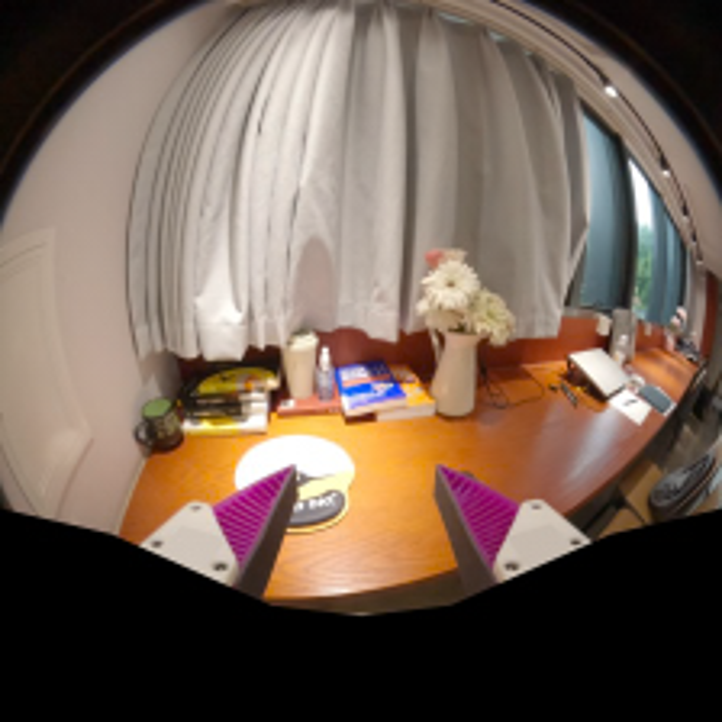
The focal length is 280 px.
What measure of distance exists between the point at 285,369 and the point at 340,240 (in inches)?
13.90

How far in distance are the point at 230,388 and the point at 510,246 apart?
0.822 meters

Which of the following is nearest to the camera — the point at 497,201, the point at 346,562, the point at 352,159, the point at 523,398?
the point at 346,562

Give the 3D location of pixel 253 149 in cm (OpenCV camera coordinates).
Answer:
(-21.3, -41.3, 40.4)

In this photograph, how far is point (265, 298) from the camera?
1.769ft

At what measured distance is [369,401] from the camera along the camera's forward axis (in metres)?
0.648

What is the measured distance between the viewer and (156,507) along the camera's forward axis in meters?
0.357

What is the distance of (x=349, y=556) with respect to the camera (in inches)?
13.46

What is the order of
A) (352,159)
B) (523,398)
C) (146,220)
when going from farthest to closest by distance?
1. (523,398)
2. (352,159)
3. (146,220)

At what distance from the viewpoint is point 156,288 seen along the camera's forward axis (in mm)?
484

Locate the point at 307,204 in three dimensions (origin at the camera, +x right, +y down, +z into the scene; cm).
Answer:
(-10.7, -30.9, 49.3)

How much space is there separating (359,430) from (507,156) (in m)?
0.867

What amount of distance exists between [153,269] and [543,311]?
3.518ft

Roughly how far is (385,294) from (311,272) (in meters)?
0.170

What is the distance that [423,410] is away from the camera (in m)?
0.677

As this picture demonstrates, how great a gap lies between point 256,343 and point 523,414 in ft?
2.318

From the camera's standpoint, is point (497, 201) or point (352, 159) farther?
point (497, 201)

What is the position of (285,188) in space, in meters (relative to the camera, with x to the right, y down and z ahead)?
(-0.148, -0.333, 0.460)

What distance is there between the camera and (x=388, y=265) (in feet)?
1.902

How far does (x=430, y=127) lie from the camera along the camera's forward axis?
499 millimetres

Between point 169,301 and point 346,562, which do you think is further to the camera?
point 169,301

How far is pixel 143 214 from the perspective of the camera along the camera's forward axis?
0.397 metres

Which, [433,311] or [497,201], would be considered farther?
[497,201]
